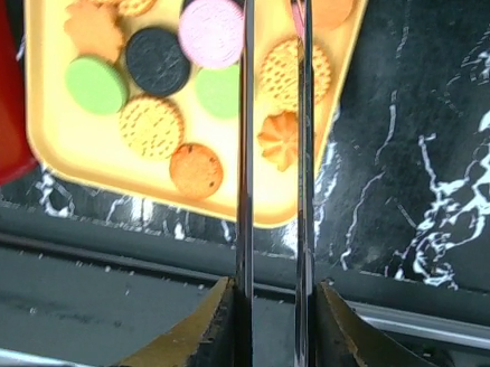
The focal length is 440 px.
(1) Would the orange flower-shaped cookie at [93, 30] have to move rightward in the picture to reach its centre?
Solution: yes
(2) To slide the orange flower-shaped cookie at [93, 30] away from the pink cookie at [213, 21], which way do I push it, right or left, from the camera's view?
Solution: left
